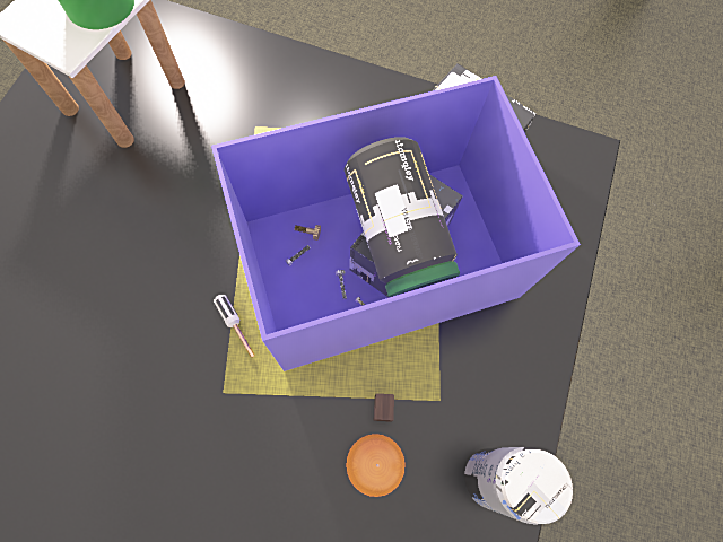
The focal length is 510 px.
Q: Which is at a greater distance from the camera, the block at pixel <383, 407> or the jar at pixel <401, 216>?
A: block
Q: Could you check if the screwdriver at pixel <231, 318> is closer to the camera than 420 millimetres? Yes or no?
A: No
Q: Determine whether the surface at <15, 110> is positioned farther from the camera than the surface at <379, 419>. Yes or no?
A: Yes
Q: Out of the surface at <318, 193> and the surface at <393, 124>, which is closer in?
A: surface at <393, 124>
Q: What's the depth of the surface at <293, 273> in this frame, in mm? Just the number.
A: 626
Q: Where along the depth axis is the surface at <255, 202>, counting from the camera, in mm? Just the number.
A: 609
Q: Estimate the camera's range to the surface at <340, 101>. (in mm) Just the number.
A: 720
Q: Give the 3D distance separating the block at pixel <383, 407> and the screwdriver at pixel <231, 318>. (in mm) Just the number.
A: 201
